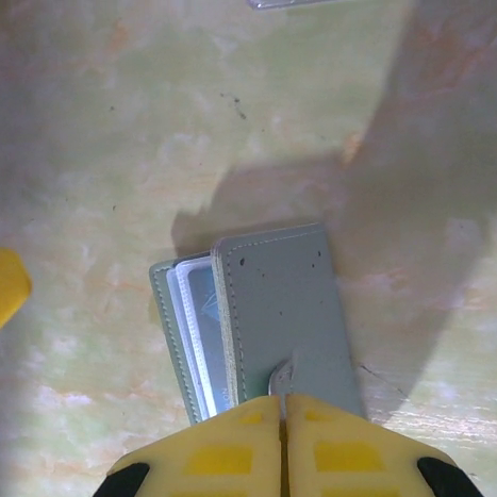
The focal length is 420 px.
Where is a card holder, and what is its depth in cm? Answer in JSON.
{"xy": [259, 335], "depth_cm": 12.8}
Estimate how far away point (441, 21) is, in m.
0.158
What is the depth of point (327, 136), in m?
0.175
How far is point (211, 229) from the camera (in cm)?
19.3
